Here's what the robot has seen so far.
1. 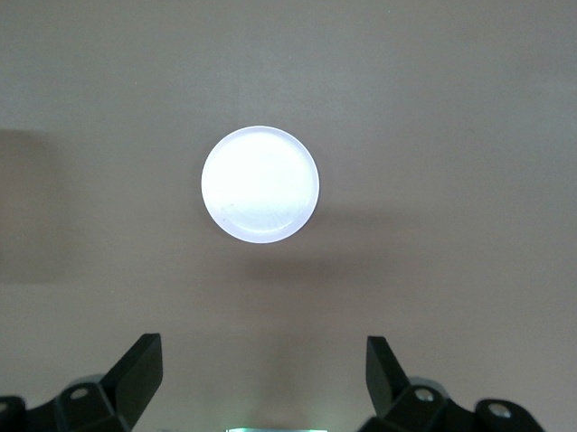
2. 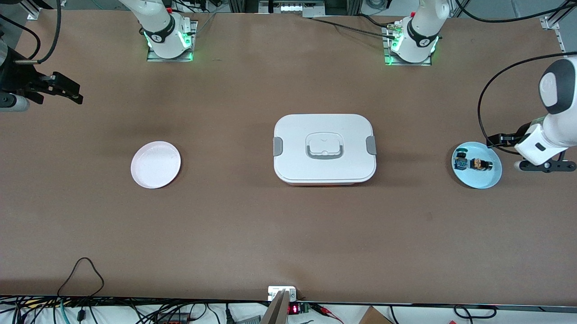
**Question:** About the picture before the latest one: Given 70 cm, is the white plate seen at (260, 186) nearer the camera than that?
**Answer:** Yep

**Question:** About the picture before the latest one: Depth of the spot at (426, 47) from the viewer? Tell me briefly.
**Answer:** Close to 52.4 cm.

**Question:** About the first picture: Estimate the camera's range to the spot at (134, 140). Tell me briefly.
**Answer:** The depth is 55.4 cm.

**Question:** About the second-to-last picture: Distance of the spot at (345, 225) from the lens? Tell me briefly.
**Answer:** Looks like 57.9 cm.

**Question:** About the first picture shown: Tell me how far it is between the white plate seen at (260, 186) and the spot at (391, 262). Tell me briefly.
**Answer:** The distance is about 25.6 cm.

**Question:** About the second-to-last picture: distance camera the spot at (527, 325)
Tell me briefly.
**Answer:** It's about 61.1 cm away.

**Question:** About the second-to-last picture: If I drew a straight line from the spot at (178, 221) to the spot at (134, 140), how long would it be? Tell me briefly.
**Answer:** They're about 14.6 cm apart.

